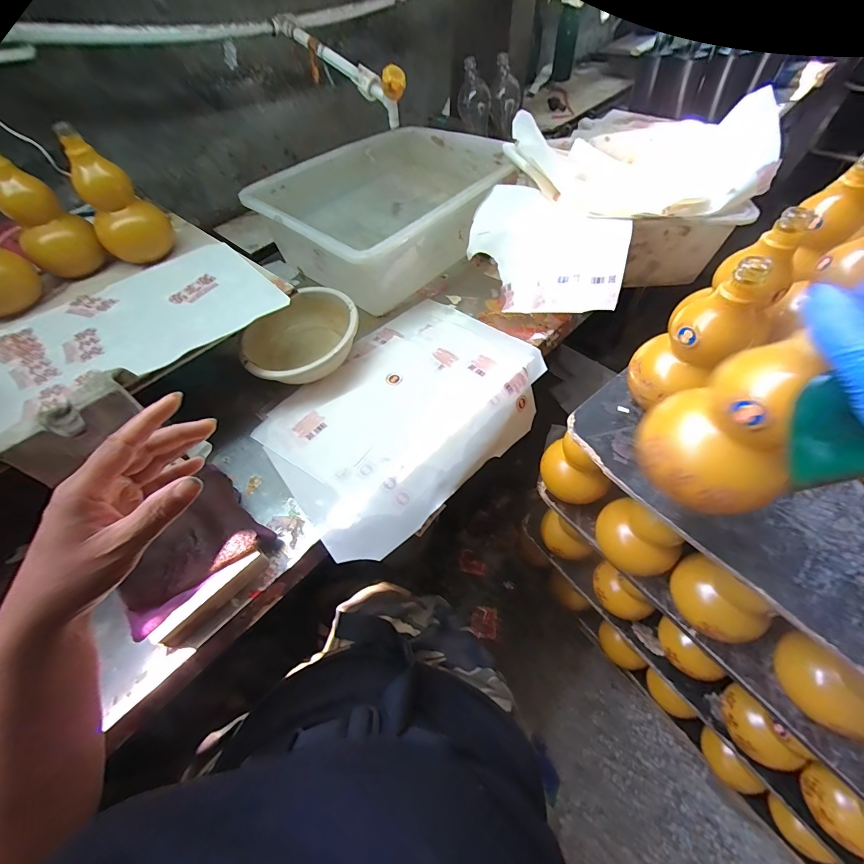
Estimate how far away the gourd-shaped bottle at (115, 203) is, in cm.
58.2
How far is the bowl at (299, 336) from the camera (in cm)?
62.9
